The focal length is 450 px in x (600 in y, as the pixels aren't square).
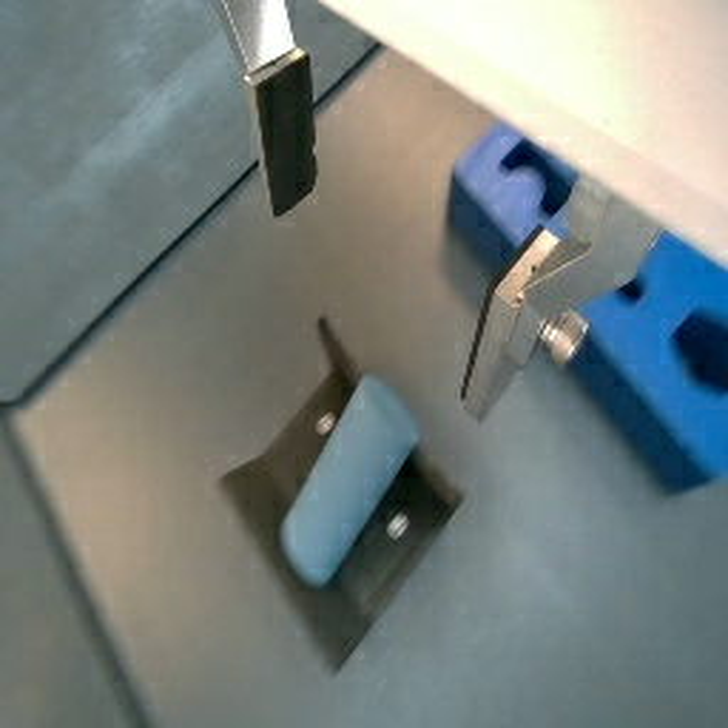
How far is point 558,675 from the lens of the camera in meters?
0.281

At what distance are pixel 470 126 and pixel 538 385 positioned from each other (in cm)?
18.9

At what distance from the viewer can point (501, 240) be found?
0.322 meters

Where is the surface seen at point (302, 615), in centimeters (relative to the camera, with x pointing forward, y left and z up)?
(27.1, 3.2, -11.6)

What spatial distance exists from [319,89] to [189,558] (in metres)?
0.326

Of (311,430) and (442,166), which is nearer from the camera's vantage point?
(311,430)

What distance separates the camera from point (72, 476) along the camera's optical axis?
0.347 meters

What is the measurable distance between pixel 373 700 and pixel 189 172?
1.125 feet

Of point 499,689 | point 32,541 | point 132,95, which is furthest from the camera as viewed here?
point 132,95

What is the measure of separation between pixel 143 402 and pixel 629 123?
365 millimetres

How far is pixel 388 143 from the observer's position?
403mm

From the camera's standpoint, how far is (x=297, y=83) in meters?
0.137

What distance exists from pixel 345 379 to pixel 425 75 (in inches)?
9.99

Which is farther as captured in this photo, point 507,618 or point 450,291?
point 450,291

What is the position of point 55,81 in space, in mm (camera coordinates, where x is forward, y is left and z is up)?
(337, 230, 163)

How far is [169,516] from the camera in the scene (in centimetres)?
33.1

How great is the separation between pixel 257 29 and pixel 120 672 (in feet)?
1.058

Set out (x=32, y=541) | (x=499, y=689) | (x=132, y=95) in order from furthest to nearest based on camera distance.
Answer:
(x=132, y=95), (x=32, y=541), (x=499, y=689)

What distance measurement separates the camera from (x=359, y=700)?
0.288 meters

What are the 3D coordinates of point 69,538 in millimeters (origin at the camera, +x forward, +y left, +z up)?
(334, 217, -100)

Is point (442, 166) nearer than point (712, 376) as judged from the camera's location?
No

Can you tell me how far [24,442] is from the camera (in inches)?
14.11

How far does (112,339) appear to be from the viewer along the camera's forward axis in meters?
0.376
